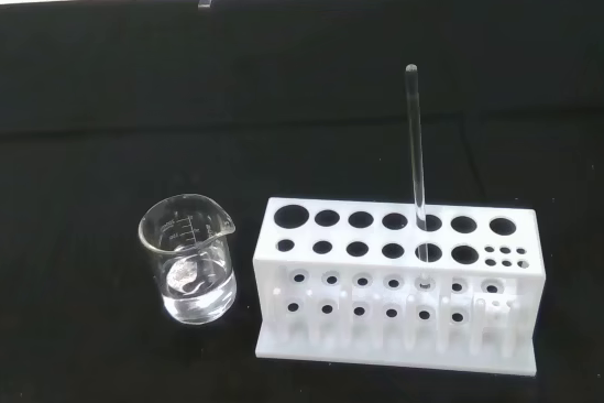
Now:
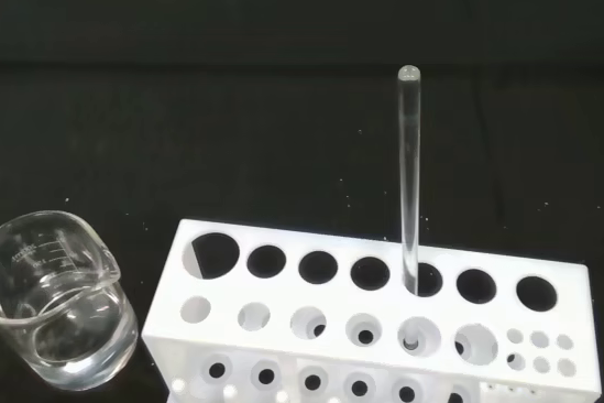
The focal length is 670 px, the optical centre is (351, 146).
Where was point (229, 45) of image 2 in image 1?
[279, 109]
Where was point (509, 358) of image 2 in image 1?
[486, 261]
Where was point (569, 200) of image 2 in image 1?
[532, 195]
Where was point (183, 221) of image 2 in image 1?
[271, 199]
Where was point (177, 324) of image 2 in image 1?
[275, 252]
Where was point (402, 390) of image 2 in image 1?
[421, 313]
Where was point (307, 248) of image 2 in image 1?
[353, 210]
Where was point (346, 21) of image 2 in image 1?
[363, 89]
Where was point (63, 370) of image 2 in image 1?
[193, 303]
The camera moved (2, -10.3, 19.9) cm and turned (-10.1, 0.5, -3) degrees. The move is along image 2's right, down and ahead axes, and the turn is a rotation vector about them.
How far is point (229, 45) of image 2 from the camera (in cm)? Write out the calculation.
Same point in image 1: (279, 109)
Lens distortion: small
Without the rotation = (279, 109) rotated by (10.1, -0.5, 3) degrees = (276, -16)
Parallax in y = -16 - 45 = -61 px
Pixels from centre = -16 - 146 = -162 px
Depth = (focal length * move down - pixels from centre * move ahead) / parallax = (670 * (-10.3) - (-162) * 19.9) / (-61) = (-6901 - (-3223.8)) / (-61) = -3677.2 / (-61) = 60.3 cm
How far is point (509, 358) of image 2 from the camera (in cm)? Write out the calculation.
Same point in image 1: (486, 261)
Lens distortion: small
Without the rotation = (486, 261) rotated by (10.1, -0.5, 3) degrees = (475, 148)
Parallax in y = 148 - 358 = -210 px
Pixels from centre = 148 - 146 = 2 px
Depth = (focal length * move down - pixels from centre * move ahead) / parallax = (670 * (-10.3) - 2 * 19.9) / (-210) = (-6901 - 39.8) / (-210) = -6940.8 / (-210) = 33.1 cm
